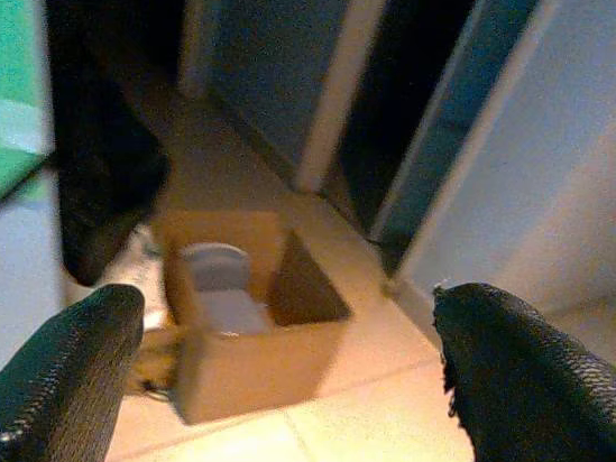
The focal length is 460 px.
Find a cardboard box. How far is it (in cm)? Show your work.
Pixel: (230, 373)
Edges: (176, 317), (341, 298)
Apparent size = sqrt((341 - 176)^2 + (317 - 298)^2) = 166 px
Real size: about 33.2 cm
Depth = focal length * real size / apparent size = 460 * 33.2 / 166 = 92.0 cm
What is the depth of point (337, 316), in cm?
92.5
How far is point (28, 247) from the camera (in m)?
0.480
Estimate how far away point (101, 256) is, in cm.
60.6
